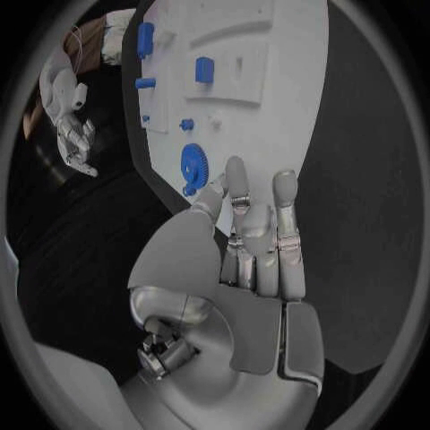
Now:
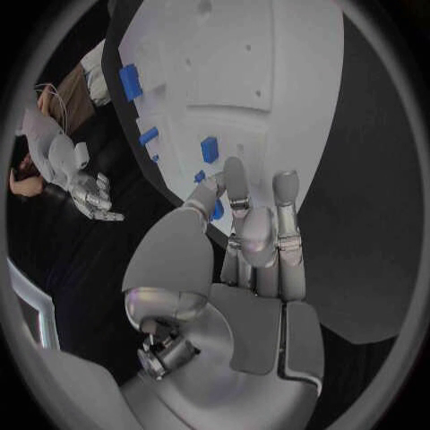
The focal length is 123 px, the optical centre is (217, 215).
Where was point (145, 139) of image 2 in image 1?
[141, 83]
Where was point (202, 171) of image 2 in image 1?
[191, 120]
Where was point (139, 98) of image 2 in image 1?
[147, 59]
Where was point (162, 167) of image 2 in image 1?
[150, 139]
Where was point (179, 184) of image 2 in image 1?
[163, 157]
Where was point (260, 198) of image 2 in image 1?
[256, 134]
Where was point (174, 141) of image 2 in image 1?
[168, 94]
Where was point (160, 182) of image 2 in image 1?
[146, 165]
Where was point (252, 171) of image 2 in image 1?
[249, 86]
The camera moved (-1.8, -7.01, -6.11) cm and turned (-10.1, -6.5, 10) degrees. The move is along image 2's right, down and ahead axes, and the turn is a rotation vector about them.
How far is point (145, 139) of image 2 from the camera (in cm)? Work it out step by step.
In image 1: (141, 83)
Lens distortion: too large to triangulate
Depth ≈ 18.4 cm
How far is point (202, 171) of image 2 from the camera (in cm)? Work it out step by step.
In image 1: (191, 120)
Lens distortion: too large to triangulate
Depth ≈ 19.8 cm
